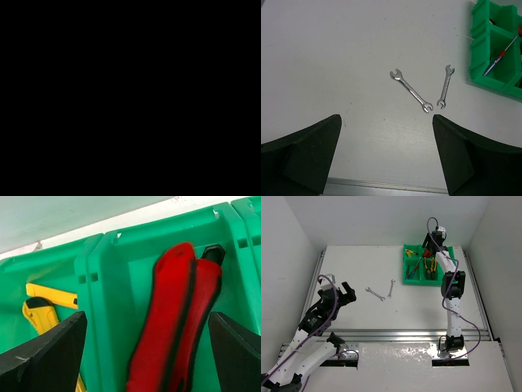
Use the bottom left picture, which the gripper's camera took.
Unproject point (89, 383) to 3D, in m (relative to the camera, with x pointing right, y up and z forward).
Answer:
(-0.029, -0.063, 0.200)

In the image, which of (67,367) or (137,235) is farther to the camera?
(137,235)

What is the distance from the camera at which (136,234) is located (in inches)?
9.77

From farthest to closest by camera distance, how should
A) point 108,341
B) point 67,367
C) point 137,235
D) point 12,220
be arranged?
point 12,220 > point 137,235 > point 108,341 > point 67,367

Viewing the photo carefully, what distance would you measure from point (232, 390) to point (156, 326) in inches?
4.35

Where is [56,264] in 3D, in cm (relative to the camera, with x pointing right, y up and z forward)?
(-7.4, 2.9, 27.7)

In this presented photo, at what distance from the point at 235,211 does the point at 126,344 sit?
13.7 cm

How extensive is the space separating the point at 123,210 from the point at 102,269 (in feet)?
0.342

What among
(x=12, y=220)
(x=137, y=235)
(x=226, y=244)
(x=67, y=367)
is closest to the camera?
(x=67, y=367)

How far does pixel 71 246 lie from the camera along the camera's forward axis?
266 millimetres

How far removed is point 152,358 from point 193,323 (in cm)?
4.8

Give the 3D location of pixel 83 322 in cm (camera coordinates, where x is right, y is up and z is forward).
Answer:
(-2.5, -1.5, 14.9)

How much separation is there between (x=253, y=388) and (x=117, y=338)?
13.9 cm

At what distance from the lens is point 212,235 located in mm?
241

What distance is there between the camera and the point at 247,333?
0.107 meters

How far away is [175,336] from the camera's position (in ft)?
0.697

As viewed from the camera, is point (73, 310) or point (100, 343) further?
point (73, 310)

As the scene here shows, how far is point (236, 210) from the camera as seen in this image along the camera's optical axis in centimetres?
20.4

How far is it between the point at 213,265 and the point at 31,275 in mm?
186

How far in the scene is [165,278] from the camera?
0.233 metres

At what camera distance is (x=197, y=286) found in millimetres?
235

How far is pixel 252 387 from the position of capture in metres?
0.087

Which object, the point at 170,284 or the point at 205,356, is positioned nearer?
the point at 170,284
